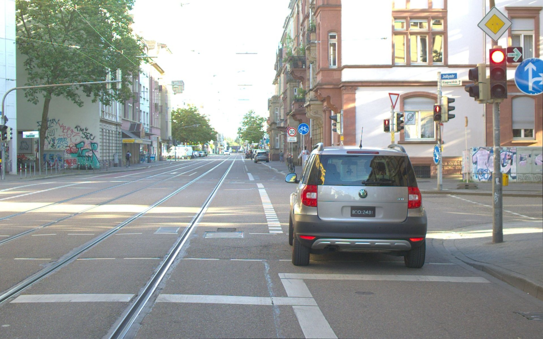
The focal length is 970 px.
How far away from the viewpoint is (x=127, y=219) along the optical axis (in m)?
22.0

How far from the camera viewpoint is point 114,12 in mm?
75457

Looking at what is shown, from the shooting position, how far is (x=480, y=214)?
23.3 metres

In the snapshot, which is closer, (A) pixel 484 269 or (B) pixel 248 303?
(B) pixel 248 303

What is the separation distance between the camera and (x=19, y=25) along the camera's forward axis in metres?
68.2

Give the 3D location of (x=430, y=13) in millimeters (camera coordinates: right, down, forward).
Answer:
(8038, -7563, 48423)

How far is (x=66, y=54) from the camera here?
72.3 meters

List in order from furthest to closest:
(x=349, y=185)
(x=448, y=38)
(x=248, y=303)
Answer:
(x=448, y=38), (x=349, y=185), (x=248, y=303)

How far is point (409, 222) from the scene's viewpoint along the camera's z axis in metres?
12.4

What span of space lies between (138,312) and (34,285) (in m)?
2.55

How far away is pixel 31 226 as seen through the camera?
20.6m

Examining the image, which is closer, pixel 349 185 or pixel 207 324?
pixel 207 324

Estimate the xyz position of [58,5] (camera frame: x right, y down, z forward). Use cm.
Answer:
(-1606, -1218, 7375)

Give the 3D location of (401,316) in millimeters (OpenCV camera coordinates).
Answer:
(1294, 1468, 9515)

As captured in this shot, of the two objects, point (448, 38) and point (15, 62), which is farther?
point (15, 62)

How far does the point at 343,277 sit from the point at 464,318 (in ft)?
9.71

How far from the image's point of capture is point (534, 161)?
44109 mm

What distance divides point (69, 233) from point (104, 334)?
10506mm

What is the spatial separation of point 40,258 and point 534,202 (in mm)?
17296

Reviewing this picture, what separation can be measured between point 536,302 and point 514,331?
187cm

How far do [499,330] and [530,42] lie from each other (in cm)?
4198

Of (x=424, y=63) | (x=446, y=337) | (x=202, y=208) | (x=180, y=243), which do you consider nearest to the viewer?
(x=446, y=337)

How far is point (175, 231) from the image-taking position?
1856cm
